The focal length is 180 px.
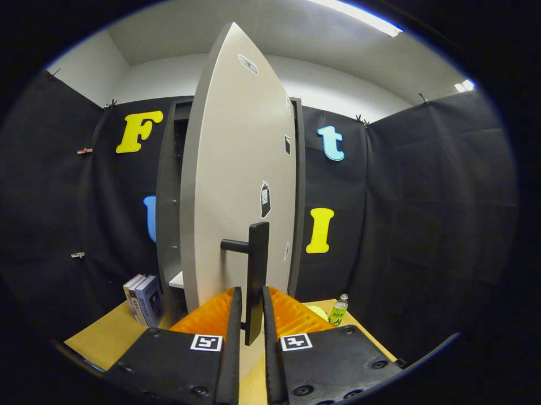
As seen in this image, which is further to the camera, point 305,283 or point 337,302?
point 305,283

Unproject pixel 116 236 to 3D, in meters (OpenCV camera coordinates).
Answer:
(-0.805, 0.199, 0.708)

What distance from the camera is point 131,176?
73.1cm

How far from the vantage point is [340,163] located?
1.20 m

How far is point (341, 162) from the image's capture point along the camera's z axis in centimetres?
120.3

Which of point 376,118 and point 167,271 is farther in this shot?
point 376,118

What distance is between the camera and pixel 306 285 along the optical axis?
3.838 ft

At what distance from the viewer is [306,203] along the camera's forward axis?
3.756 ft

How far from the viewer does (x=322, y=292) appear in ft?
3.96

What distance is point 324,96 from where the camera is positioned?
1242 millimetres

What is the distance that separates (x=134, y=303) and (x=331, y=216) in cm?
120.8

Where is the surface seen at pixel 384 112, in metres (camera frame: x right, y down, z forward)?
(1.150, -1.022, 1.359)

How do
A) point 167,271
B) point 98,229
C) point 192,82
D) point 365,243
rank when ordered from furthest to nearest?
point 365,243, point 192,82, point 98,229, point 167,271

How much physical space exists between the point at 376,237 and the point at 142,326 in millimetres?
1447

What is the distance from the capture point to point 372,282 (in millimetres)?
1035

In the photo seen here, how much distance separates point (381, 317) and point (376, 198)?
952mm

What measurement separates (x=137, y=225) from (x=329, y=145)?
1.28 metres
